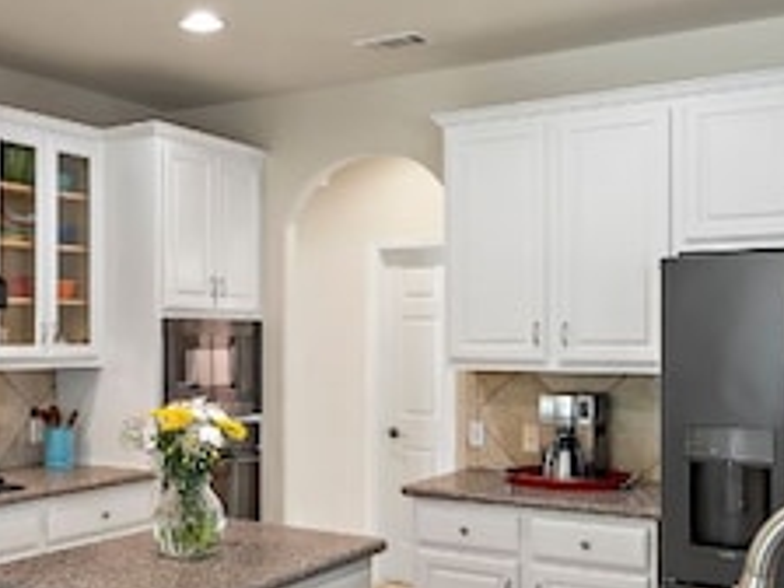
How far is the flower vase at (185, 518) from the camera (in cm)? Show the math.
Edge pixels: (197, 480), (197, 558)
Physical span ≈ 20.6 cm
Apparent span = 558 - 480 = 78 px
Focal length ≈ 1090 px
Distance = focal length × physical span / apparent span = 1090 × 20.6 / 78 = 287.9 cm
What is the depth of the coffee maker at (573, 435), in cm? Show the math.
Edge pixels: (573, 391), (573, 479)
Physical span ≈ 35.9 cm
Apparent span = 479 - 391 = 88 px
Distance = focal length × physical span / apparent span = 1090 × 35.9 / 88 = 444.7 cm
